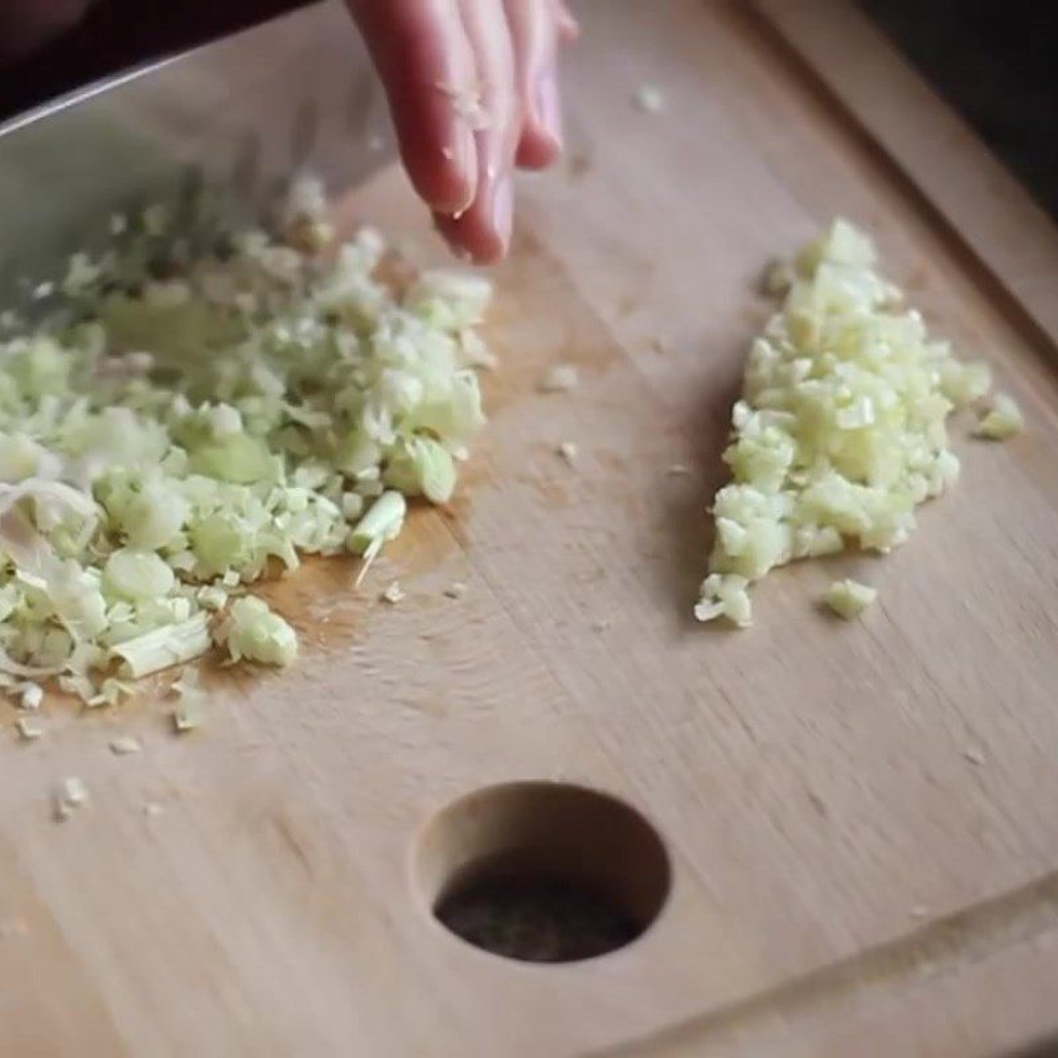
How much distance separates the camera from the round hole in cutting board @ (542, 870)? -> 0.552 m
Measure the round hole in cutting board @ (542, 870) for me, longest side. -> 0.044 m
